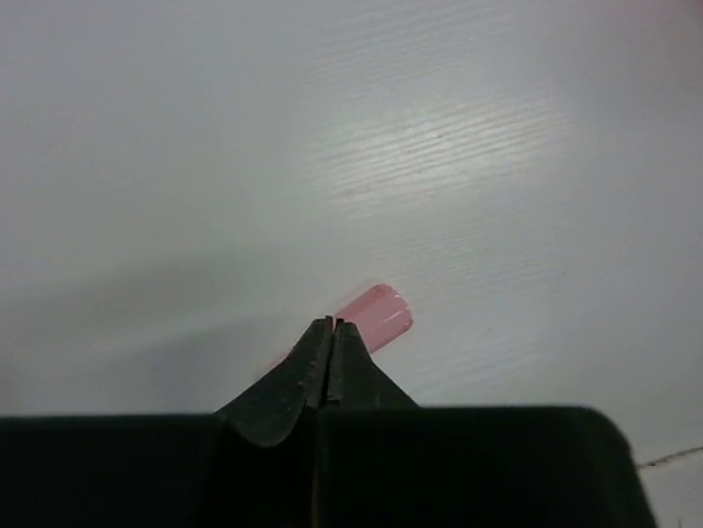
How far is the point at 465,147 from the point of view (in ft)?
0.846

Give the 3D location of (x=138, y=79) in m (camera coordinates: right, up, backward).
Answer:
(-0.101, 0.088, -0.236)

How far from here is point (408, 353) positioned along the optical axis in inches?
10.30

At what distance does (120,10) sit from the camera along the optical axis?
233mm

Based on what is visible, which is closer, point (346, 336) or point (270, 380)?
point (270, 380)

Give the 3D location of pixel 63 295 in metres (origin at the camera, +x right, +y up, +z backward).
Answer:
(-0.139, -0.015, -0.239)

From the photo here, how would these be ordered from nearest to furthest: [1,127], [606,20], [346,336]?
1. [346,336]
2. [1,127]
3. [606,20]

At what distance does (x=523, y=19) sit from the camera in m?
0.257

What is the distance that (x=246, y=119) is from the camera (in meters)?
0.244

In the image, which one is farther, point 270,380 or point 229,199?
point 229,199

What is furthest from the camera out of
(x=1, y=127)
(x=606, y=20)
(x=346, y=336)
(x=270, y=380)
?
(x=606, y=20)

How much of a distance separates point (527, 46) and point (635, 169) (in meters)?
0.090

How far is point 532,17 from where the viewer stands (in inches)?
10.14

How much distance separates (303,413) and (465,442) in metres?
0.050

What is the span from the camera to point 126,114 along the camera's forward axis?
23.7cm

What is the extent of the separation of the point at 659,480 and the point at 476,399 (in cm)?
12.6

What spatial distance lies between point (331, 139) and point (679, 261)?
0.208 meters

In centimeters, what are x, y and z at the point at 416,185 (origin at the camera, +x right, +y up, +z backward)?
(3.3, 4.0, -25.6)

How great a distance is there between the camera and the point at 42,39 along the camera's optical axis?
9.06 inches

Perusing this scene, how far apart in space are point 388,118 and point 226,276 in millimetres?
114

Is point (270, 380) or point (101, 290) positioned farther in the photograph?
point (101, 290)

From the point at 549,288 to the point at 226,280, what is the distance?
0.172m

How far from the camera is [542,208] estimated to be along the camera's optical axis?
0.870 feet
